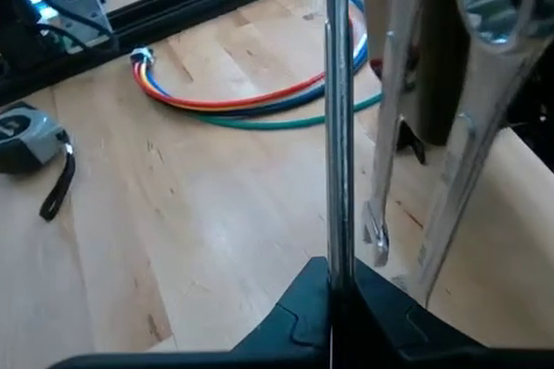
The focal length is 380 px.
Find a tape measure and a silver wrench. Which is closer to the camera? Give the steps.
Tape measure: at (19, 138), depth ~ 29.6 cm
Silver wrench: at (514, 25), depth ~ 6.5 cm
Comparison: 6.5 < 29.6
Answer: silver wrench
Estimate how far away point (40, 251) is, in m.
0.264
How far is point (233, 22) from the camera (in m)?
0.422
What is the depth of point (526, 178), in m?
0.236
